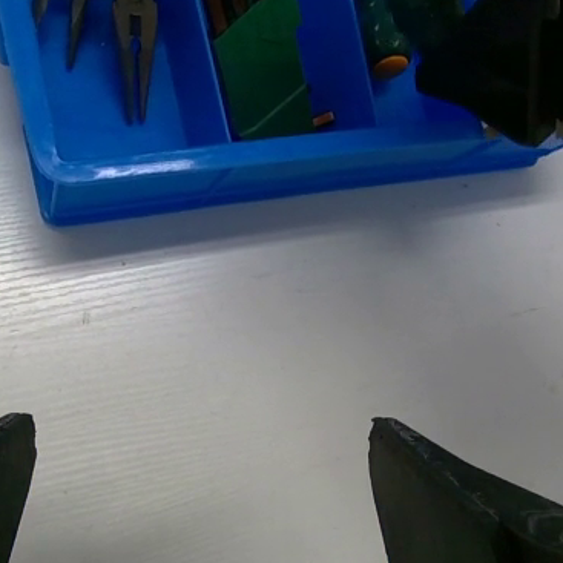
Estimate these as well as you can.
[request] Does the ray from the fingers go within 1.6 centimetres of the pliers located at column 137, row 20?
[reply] No
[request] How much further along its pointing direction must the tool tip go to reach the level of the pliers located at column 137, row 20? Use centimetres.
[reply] 23.3 centimetres
